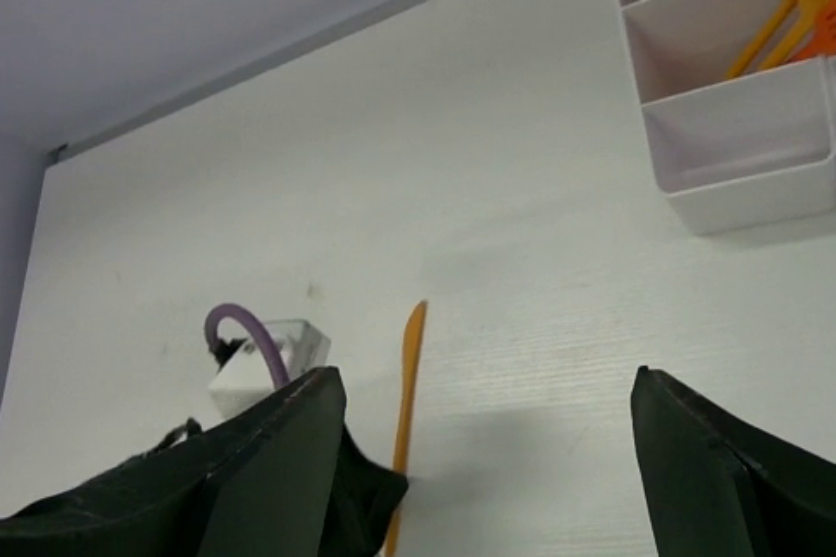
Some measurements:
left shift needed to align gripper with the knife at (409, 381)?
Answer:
Yes.
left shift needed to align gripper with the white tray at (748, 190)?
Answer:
No.
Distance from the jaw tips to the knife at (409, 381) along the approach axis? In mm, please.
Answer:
198 mm.
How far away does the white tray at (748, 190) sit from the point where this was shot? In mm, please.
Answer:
371 mm.
